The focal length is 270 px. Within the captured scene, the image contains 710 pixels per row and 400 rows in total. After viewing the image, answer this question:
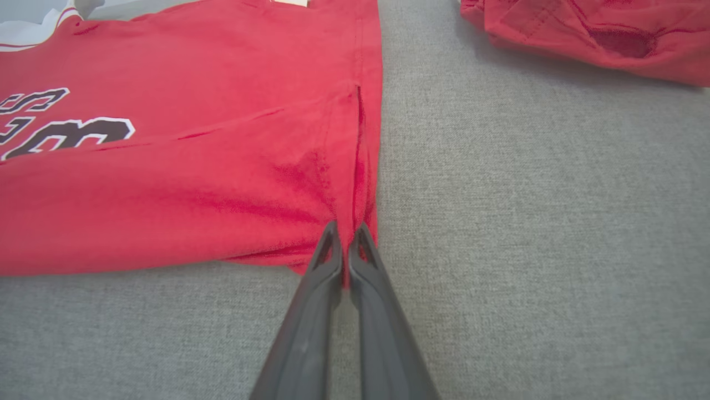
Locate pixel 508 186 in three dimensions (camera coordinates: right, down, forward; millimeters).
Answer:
(70, -16, 123)

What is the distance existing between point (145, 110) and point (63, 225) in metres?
0.081

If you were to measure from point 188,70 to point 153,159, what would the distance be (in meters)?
0.086

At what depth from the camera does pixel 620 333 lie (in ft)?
0.313

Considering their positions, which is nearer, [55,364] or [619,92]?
[55,364]

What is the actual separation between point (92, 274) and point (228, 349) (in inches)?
3.16

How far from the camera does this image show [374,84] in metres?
0.159

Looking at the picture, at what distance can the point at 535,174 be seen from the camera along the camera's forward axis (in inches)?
4.93

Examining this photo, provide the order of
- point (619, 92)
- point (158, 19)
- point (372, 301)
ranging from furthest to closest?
point (158, 19) > point (619, 92) > point (372, 301)

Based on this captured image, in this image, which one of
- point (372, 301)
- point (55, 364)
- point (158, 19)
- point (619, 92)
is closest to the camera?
point (372, 301)

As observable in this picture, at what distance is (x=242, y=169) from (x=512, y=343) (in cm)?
13.4

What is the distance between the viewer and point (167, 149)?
139 millimetres

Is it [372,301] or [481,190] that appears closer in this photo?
[372,301]

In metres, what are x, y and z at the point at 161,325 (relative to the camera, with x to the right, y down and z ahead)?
(-0.079, 0.043, 0.110)

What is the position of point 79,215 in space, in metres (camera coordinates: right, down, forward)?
(-0.132, -0.003, 0.126)

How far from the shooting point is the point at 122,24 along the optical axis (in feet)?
0.707

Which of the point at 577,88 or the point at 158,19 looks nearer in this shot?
the point at 577,88

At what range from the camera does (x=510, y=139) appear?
136 millimetres

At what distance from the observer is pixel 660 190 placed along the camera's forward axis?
0.116 meters

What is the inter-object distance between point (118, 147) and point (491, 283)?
0.628 ft

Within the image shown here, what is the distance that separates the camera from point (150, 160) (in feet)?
0.438

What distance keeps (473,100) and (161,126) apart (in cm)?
17.9

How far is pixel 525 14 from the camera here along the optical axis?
13.8 centimetres
